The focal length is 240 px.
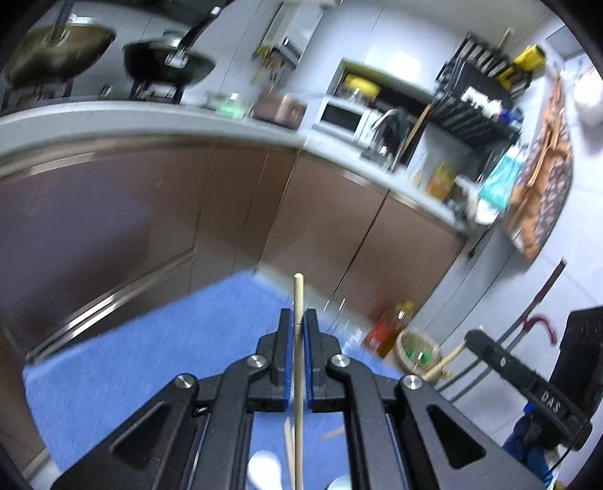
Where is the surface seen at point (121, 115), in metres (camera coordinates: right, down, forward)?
(-0.268, -0.198, 0.230)

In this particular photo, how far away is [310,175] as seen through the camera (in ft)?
3.53

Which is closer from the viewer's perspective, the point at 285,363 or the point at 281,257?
the point at 285,363

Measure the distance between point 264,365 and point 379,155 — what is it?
4.977 ft

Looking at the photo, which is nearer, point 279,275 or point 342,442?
point 342,442

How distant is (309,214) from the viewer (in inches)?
45.03

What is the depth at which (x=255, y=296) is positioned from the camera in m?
0.52

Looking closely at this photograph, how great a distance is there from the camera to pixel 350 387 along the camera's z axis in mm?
67

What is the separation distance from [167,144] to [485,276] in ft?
3.81

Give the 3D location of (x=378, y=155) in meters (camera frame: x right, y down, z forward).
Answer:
(0.493, -0.582, 1.370)

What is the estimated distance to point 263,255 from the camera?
131.7 cm

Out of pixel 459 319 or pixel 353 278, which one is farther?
pixel 353 278

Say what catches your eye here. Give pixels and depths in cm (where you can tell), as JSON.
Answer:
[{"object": "pale wooden chopstick", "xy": [298, 358]}, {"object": "blue towel", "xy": [149, 340], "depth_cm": 30.9}]

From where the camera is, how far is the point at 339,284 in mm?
1211

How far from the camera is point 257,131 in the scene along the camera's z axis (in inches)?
24.51

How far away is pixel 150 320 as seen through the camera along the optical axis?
1.116 ft

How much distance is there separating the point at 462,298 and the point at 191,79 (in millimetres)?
1307

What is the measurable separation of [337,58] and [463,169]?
1.15 m
